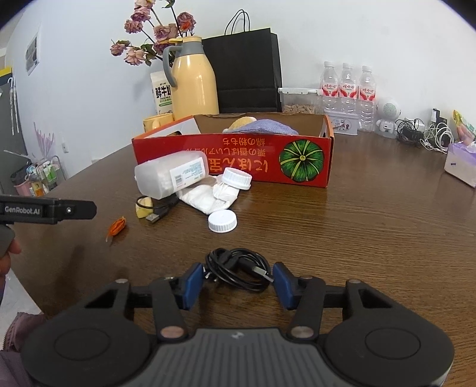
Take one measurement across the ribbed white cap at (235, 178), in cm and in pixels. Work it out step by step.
Real span: about 3.7 cm
Edges: (223, 174), (250, 183)
Span in pixels = sqrt((250 - 223)^2 + (183 - 174)^2) = 28 px
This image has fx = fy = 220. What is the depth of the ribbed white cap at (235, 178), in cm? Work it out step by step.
Distance from the camera = focal length * real span / span in pixels = 220 * 3.7 / 28 = 29.1 cm
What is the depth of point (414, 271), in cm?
14.8
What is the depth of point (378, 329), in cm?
4.9
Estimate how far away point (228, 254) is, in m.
0.156
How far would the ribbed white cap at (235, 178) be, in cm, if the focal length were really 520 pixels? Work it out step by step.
Distance from the camera = focal length * real span / span in pixels = 520 * 3.7 / 28 = 68.7 cm
